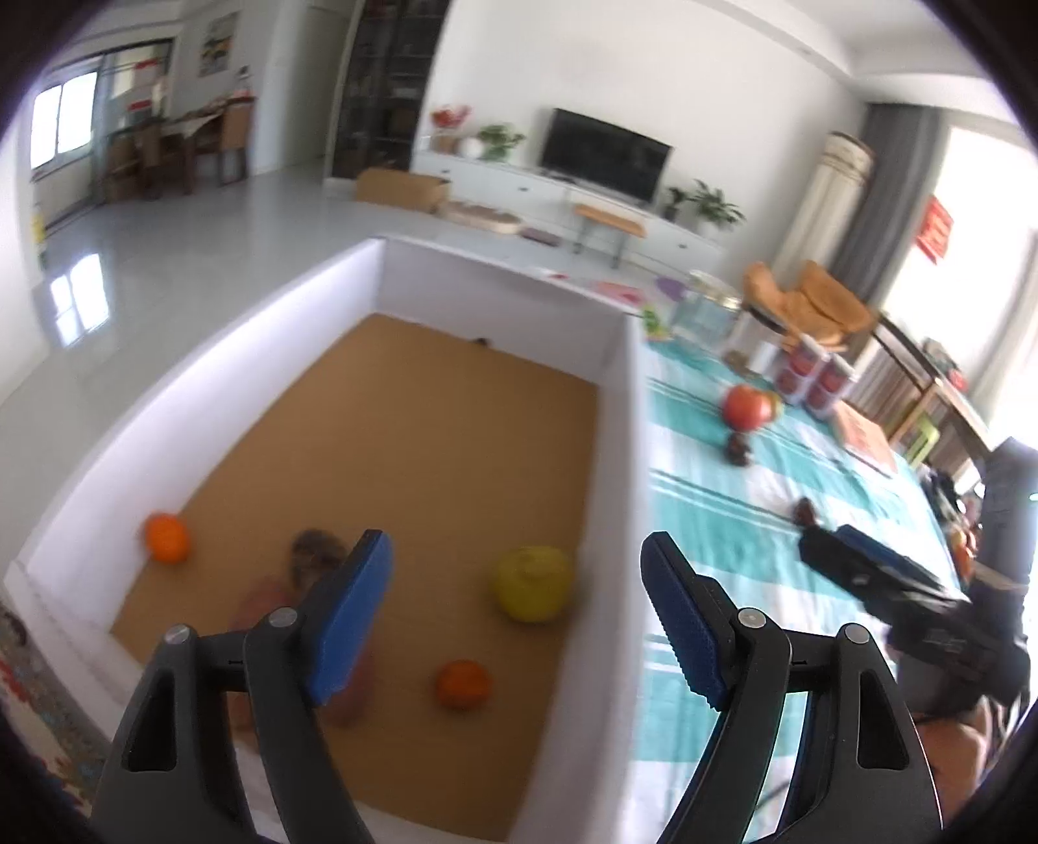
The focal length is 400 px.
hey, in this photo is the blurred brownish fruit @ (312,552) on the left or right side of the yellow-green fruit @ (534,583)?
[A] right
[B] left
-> [B]
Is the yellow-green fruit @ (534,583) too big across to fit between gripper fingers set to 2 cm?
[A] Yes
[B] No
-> [A]
